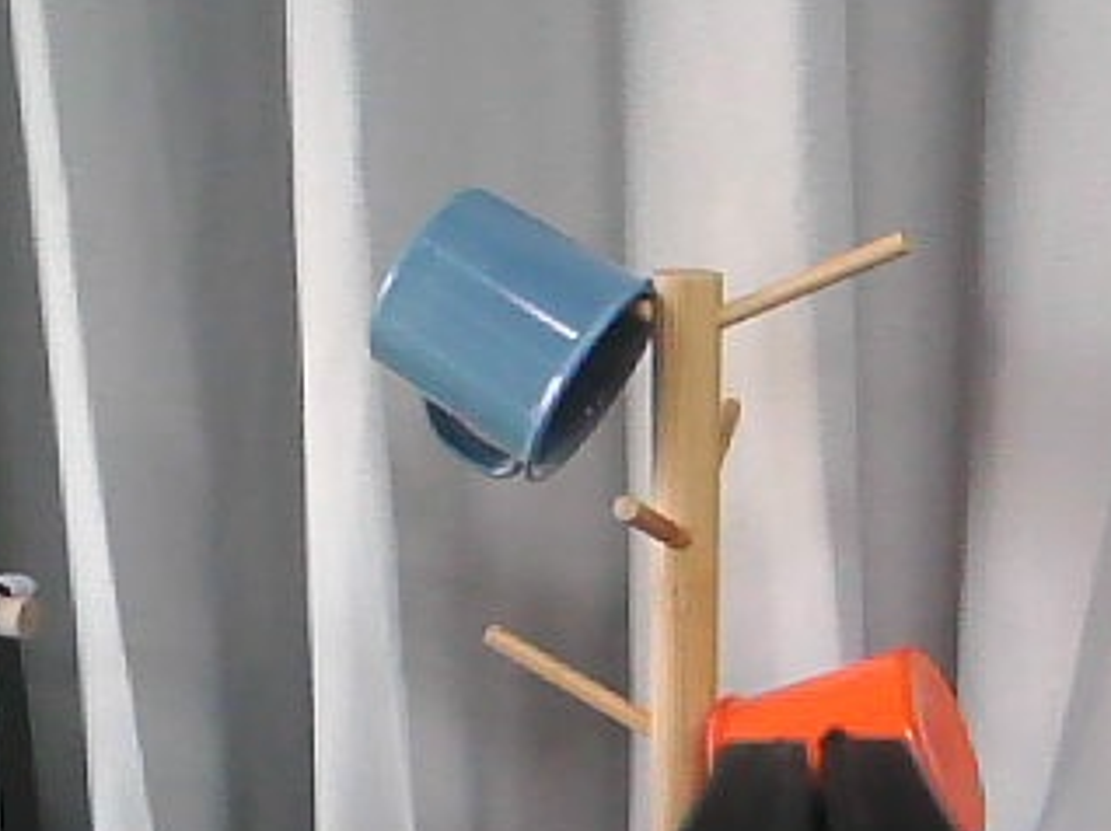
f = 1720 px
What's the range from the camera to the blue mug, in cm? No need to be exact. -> about 54 cm
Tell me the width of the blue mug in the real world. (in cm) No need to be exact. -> about 8 cm
